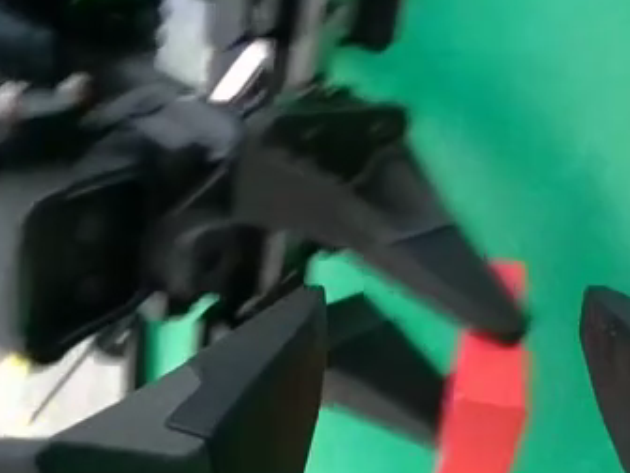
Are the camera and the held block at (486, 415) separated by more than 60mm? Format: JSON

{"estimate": true}

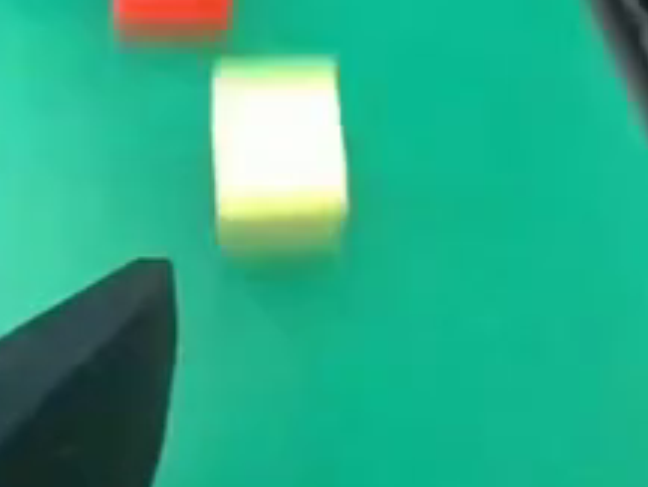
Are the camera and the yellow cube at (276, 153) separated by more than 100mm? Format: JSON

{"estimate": true}

